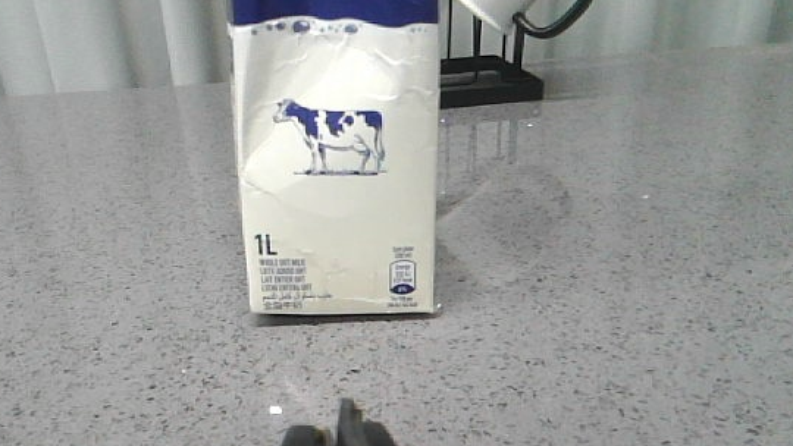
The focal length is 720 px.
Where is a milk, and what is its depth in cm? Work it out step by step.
Pixel: (335, 65)
Opposite edges: (237, 151), (435, 151)
Size in pixels = 435 − 237 = 198 px
Actual size ≈ 7.1 cm
Depth = focal length × actual size / size in pixels = 720 × 7.1 / 198 = 25.8 cm
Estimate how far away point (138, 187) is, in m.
0.462
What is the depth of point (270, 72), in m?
0.247
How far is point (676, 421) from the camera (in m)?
0.225
